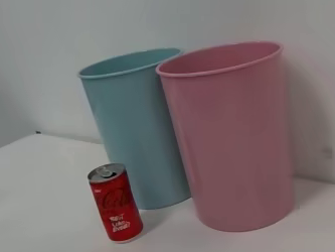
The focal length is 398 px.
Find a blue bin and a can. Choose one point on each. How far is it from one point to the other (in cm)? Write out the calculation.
Blue bin: at (140, 126), depth ≈ 57.1 cm
Can: at (116, 202), depth ≈ 53.2 cm
Offset across the image ≈ 10.7 cm
Depth offset = 57.1 - 53.2 = 3.9 cm
Distance = sqrt(offset across the image^2 + depth offset^2) = sqrt(10.7^2 + 3.9^2) = 11.4 cm
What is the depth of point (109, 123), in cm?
57.8
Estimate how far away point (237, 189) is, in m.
0.510
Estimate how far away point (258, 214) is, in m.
0.527
